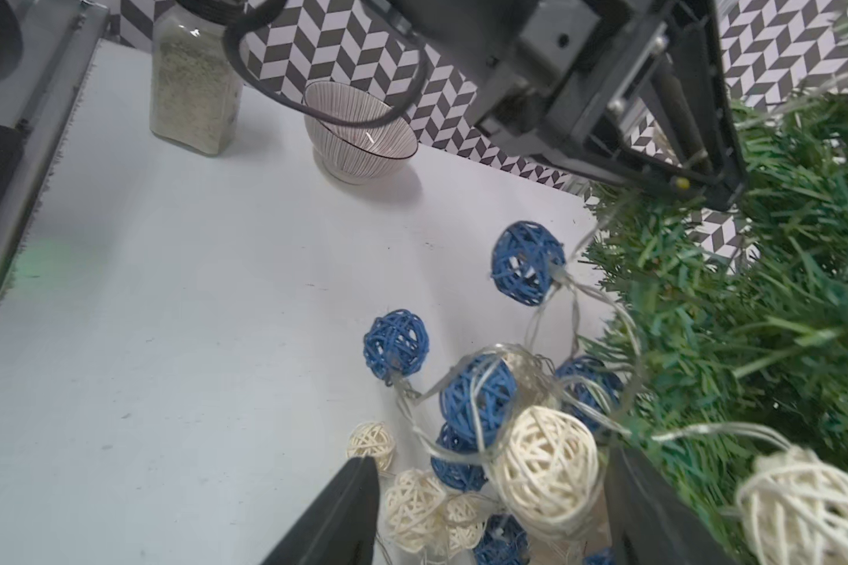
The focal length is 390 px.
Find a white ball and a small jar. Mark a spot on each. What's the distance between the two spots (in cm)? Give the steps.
White ball: pixel (372, 441), depth: about 25.7 cm
Small jar: pixel (195, 80), depth: about 30.5 cm
Offset in the image plane: about 28.5 cm
Depth offset = 30.5 - 25.7 = 4.8 cm
Total distance = sqrt(offset in the image plane^2 + depth offset^2) = sqrt(28.5^2 + 4.8^2) = 28.9 cm
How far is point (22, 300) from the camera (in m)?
0.208
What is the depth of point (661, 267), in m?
0.154
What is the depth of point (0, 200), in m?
0.235
